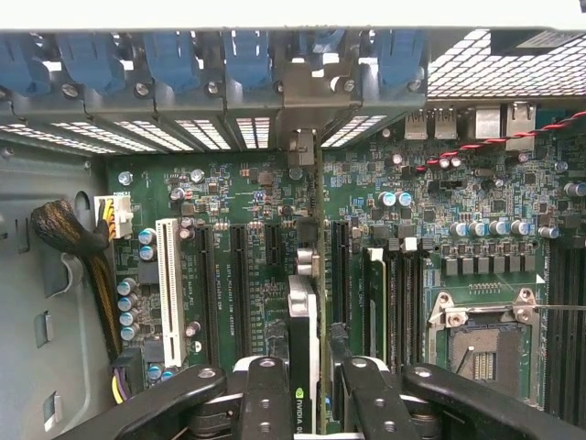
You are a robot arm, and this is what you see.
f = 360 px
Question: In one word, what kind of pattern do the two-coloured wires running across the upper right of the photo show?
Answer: Twisted

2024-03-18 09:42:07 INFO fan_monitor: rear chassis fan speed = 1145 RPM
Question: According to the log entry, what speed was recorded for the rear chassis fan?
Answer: 1145 RPM

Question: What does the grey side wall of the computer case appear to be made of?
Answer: The side wall of the case appears to be made of metal.

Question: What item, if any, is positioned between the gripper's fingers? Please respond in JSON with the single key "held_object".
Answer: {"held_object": "graphics card"}

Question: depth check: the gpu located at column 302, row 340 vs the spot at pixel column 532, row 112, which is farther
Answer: the spot at pixel column 532, row 112

